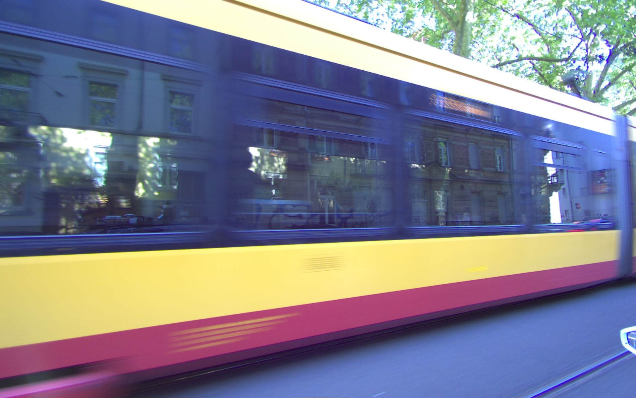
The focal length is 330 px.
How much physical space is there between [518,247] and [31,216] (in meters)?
4.99

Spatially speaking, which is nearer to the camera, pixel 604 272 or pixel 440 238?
pixel 440 238

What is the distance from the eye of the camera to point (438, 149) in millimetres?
3673

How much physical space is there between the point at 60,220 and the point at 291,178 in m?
1.57

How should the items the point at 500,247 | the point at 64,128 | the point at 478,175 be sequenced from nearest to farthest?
1. the point at 64,128
2. the point at 500,247
3. the point at 478,175

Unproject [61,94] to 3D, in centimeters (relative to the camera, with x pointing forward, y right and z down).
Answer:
(200, -159, -63)

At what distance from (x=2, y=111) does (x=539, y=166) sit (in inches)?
268

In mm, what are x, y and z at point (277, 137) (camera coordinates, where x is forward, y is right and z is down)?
(2747, -363, -518)

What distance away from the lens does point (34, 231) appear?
1.93 m

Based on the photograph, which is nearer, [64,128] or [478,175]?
[64,128]

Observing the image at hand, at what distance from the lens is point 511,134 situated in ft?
14.4

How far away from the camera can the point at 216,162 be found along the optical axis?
4822mm

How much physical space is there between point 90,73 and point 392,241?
109 inches

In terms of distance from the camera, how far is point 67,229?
2.00 m

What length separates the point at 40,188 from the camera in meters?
1.92

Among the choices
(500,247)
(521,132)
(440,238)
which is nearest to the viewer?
(440,238)

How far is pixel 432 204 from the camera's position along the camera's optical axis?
3688mm

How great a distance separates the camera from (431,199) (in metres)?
3.51

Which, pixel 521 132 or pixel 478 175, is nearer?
pixel 521 132

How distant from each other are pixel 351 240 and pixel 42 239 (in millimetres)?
2220

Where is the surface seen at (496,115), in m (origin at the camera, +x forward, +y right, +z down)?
(4.28, 2.31, -1.08)

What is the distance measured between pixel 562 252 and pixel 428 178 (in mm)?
2977

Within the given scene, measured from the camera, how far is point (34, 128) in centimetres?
196
